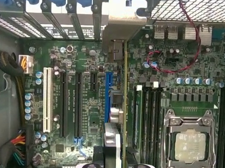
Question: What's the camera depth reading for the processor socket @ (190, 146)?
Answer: It's roughly 27.1cm from the lens.

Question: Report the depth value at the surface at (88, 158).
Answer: I'd say 26.5cm.

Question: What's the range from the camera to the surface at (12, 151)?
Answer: Close to 21.0cm.

